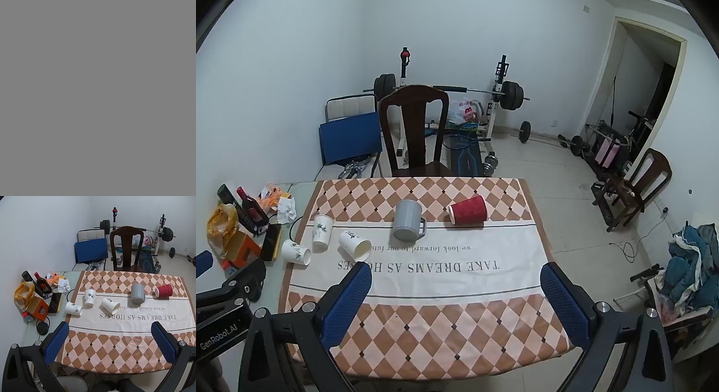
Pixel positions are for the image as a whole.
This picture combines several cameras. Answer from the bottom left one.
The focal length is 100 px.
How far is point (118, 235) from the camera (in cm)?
101.0
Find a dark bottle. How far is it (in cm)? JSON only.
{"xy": [42, 283], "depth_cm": 59.6}
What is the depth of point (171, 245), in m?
2.084
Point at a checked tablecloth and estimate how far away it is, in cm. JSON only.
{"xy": [125, 351], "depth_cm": 44.1}
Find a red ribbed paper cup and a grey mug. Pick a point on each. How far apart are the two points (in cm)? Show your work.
Red ribbed paper cup: at (164, 290), depth ≈ 58.4 cm
Grey mug: at (137, 294), depth ≈ 56.5 cm
Gap in the image plane ≈ 20.1 cm
Depth gap = 58.4 - 56.5 = 1.9 cm
Total distance = √(gap in the image plane² + depth gap²) = √(20.1² + 1.9²) = 20.2 cm
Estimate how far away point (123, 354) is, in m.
0.433
